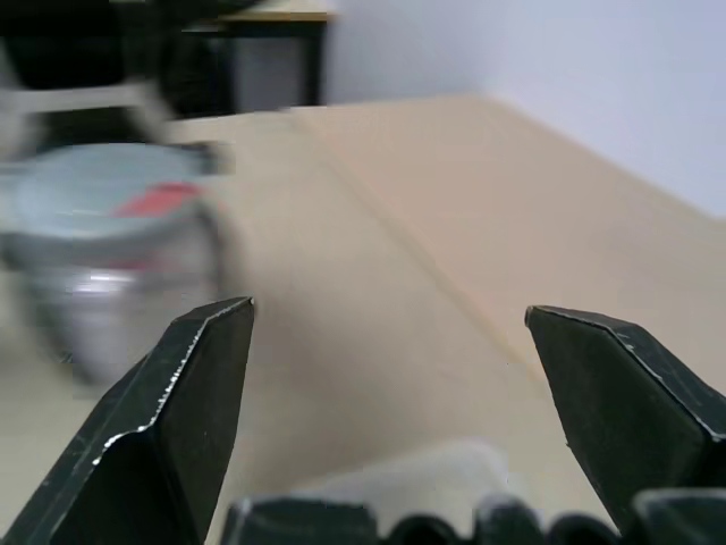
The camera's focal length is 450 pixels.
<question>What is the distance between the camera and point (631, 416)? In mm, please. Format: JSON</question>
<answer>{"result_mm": 68}</answer>
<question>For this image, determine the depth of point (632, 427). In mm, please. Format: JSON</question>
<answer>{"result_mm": 68}</answer>
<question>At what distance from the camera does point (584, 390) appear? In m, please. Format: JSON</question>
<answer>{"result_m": 0.080}</answer>
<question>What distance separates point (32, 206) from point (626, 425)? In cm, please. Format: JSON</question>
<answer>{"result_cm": 12.7}</answer>
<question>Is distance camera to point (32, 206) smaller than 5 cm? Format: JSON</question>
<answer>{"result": false}</answer>
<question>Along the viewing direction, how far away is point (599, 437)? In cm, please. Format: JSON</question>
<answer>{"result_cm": 7.6}</answer>
